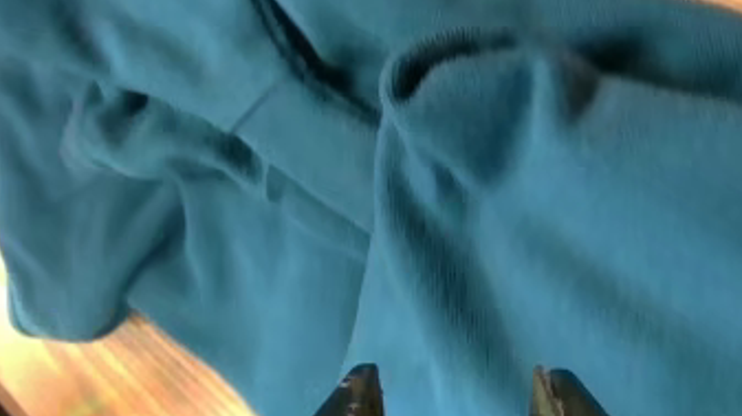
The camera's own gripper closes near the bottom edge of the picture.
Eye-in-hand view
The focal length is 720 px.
Input: How far apart are the fingertips and the blue knit fabric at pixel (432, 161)?
Options: 43 mm | 95 mm | 64 mm | 142 mm
Output: 95 mm
